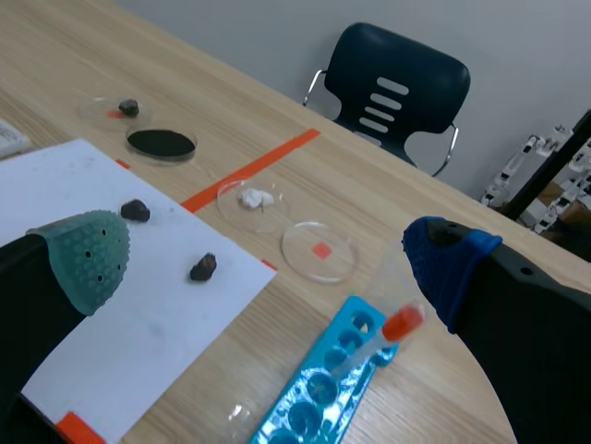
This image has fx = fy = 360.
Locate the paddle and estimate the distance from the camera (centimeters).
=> can't see any paddle
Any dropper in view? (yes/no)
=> yes
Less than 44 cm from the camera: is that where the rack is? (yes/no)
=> yes
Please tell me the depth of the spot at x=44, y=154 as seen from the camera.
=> 39.8 cm
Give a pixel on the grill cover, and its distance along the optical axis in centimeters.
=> grill cover not visible
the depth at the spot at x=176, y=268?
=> 34.2 cm
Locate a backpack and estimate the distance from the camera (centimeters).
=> can't see any backpack
